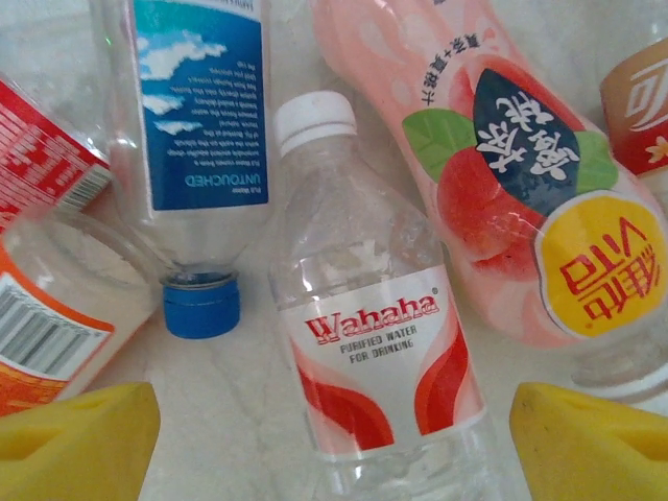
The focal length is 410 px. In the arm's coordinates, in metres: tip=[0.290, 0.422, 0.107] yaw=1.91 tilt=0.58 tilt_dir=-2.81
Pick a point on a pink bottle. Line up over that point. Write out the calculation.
Pink bottle: at (553, 232)
Spot straight below the gripper: (334, 382)
Offset right in the image ≈ 0.063 m
Offset up in the image ≈ 0.043 m
Image right, in the arm's axes = (cos(yaw), sin(yaw)) = (cos(1.91), sin(1.91)) = (-0.333, 0.943)
Image up, in the arm's axes = (-sin(yaw), cos(yaw)) = (-0.943, -0.333)
Move = offset right × image right + offset up × image up = 0.063 × (-0.333, 0.943) + 0.043 × (-0.943, -0.333) = (-0.062, 0.045) m
Target = tip + move = (0.290, 0.422) + (-0.062, 0.045) = (0.228, 0.467) m
Length of the move = √((-0.062)² + 0.045²) = 0.077 m
Lined up before the move (within 0.02 m)? 0.077 ≥ 0.02, so no
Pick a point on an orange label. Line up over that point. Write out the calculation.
Orange label: at (49, 339)
Spot straight below the gripper: (334, 382)
Offset right in the image ≈ -0.091 m
Offset up in the image ≈ 0.012 m
Image right, in the arm's axes = (cos(yaw), sin(yaw)) = (cos(1.91), sin(1.91)) = (-0.333, 0.943)
Image up, in the arm's axes = (-sin(yaw), cos(yaw)) = (-0.943, -0.333)
Move = offset right × image right + offset up × image up = -0.091 × (-0.333, 0.943) + 0.012 × (-0.943, -0.333) = (0.019, -0.090) m
Target = tip + move = (0.290, 0.422) + (0.019, -0.090) = (0.309, 0.332) m
Length of the move = √(0.019² + (-0.090)²) = 0.092 m
Lined up before the move (within 0.02 m)? 0.092 ≥ 0.02, so no
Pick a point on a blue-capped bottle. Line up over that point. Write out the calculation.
Blue-capped bottle: at (186, 70)
Spot straight below the gripper: (334, 382)
Offset right in the image ≈ -0.045 m
Offset up in the image ≈ 0.093 m
Image right, in the arm's axes = (cos(yaw), sin(yaw)) = (cos(1.91), sin(1.91)) = (-0.333, 0.943)
Image up, in the arm's axes = (-sin(yaw), cos(yaw)) = (-0.943, -0.333)
Move = offset right × image right + offset up × image up = -0.045 × (-0.333, 0.943) + 0.093 × (-0.943, -0.333) = (-0.073, -0.073) m
Target = tip + move = (0.290, 0.422) + (-0.073, -0.073) = (0.217, 0.349) m
Length of the move = √((-0.073)² + (-0.073)²) = 0.103 m
Lined up before the move (within 0.02 m)? 0.103 ≥ 0.02, so no
